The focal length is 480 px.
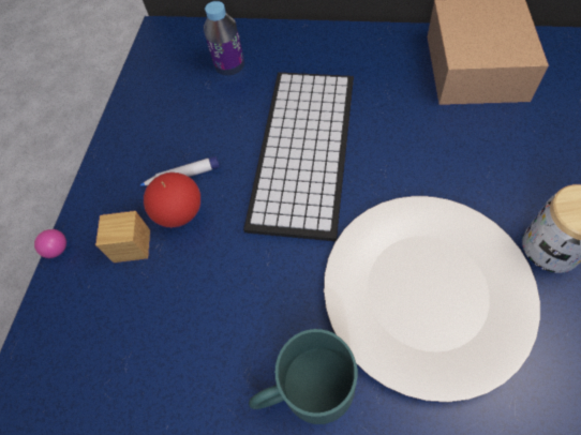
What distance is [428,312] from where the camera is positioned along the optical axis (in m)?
0.612

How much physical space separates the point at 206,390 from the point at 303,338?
0.474 ft

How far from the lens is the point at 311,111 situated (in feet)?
2.490

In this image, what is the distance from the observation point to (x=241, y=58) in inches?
32.37

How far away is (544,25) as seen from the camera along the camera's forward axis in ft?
2.827

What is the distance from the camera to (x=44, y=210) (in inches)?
60.98

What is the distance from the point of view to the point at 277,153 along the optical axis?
0.731 m

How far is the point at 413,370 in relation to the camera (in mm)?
576

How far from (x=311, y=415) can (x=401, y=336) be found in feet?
0.532

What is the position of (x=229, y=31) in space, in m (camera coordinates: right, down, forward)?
(-0.098, -0.300, 0.759)

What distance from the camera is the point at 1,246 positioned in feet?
4.925

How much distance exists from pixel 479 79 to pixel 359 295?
1.231 ft

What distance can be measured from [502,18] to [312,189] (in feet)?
1.341

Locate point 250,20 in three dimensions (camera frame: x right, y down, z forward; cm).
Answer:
(-7.7, -37.6, 89.6)

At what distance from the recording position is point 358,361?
582 mm

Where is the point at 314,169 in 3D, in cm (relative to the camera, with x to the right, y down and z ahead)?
(3.6, -7.1, 70.8)

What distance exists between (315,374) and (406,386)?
106mm
